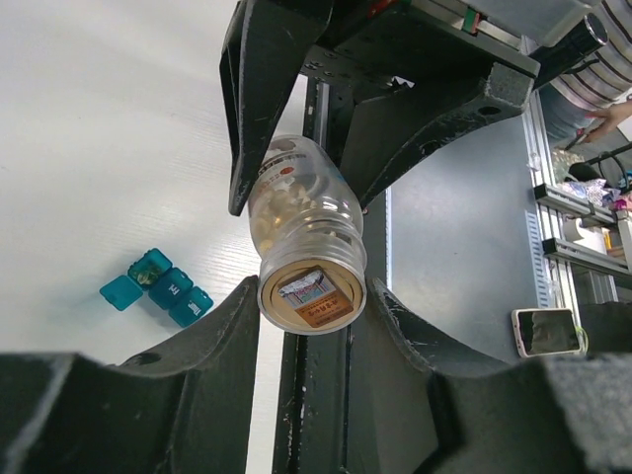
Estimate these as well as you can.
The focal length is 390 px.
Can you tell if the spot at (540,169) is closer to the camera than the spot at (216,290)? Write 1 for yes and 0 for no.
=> 0
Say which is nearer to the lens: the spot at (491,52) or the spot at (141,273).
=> The spot at (491,52)
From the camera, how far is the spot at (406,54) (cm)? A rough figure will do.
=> 15 cm
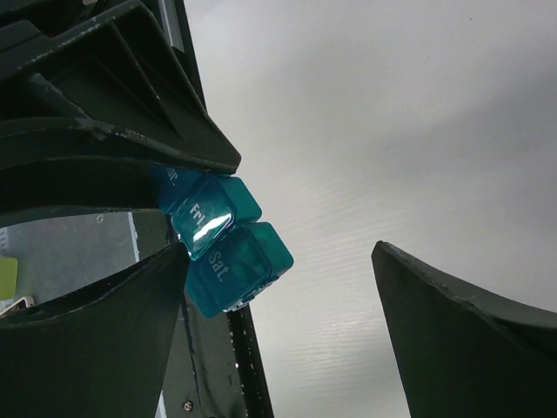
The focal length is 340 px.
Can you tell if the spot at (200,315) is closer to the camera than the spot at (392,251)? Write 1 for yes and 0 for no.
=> 0
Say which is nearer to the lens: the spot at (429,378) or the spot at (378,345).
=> The spot at (429,378)
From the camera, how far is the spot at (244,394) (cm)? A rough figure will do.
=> 35 cm
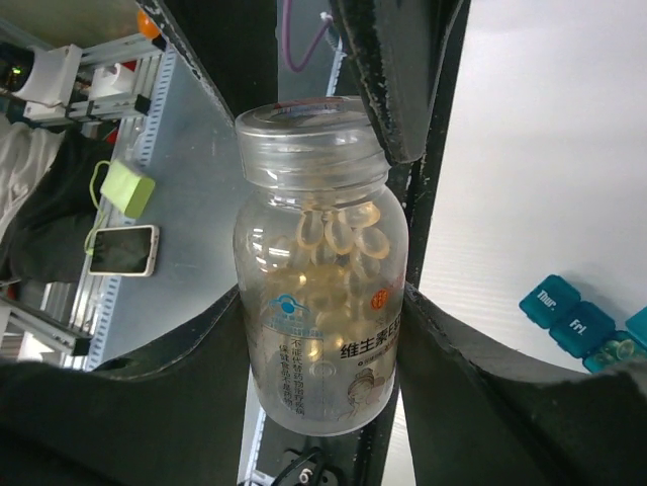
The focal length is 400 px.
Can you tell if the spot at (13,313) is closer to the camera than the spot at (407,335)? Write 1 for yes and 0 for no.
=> 0
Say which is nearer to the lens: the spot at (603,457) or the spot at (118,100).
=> The spot at (603,457)
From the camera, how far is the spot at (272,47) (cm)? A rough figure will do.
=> 11 cm
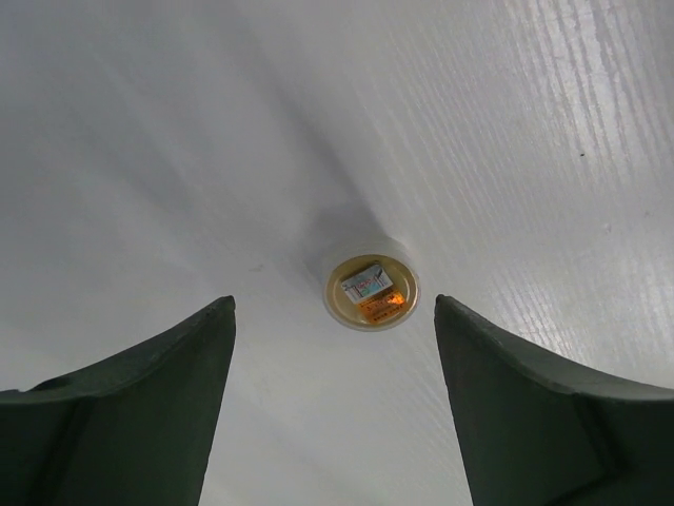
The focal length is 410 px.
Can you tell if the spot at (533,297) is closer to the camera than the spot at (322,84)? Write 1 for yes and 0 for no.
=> 0
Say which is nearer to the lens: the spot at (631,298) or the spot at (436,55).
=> The spot at (436,55)
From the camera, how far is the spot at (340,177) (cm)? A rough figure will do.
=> 15 cm
